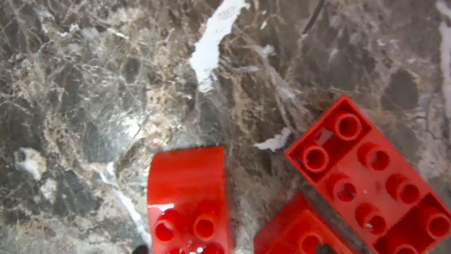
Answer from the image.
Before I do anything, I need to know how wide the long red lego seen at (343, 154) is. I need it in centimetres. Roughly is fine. The width across the long red lego seen at (343, 154) works out to 3 centimetres.
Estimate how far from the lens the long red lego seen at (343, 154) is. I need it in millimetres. The long red lego seen at (343, 154) appears at a camera distance of 111 millimetres.
